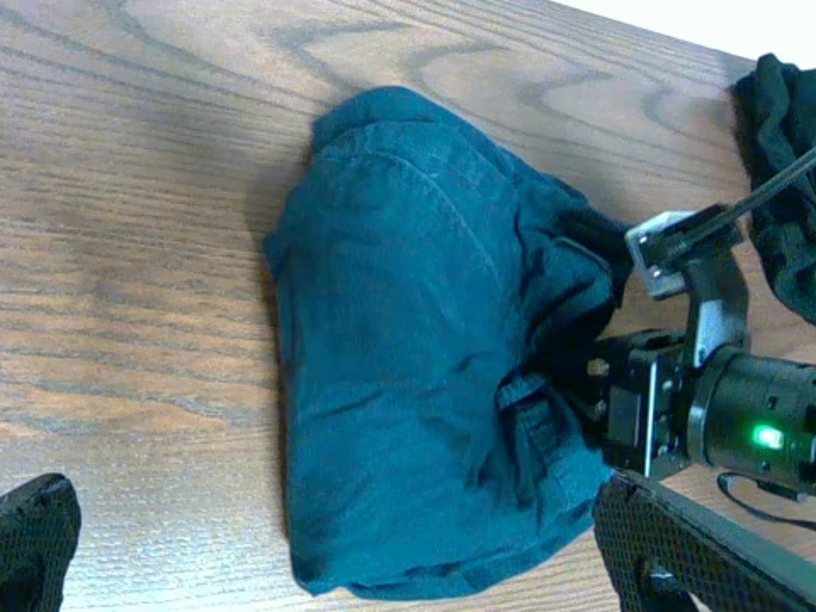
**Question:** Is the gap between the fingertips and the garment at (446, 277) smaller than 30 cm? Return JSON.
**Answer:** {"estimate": true}

